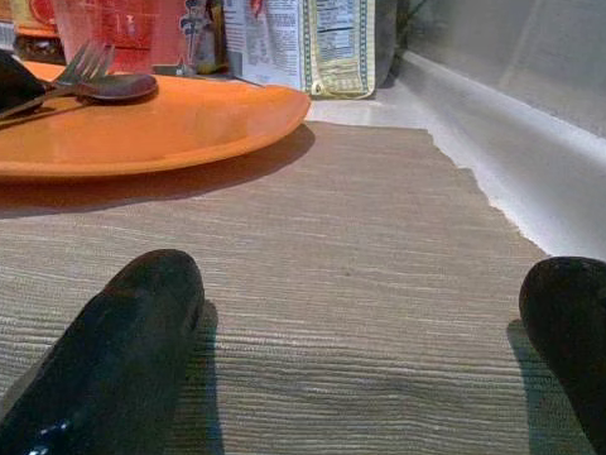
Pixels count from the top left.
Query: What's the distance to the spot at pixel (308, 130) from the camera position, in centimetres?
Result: 28.7 cm
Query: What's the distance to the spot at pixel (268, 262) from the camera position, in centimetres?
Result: 13.5 cm
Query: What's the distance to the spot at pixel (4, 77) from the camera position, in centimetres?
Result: 23.1 cm
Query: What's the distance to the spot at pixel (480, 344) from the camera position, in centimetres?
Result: 10.8 cm
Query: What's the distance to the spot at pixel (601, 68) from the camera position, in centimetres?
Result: 17.4 cm
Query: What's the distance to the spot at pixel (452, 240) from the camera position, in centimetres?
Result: 15.9 cm
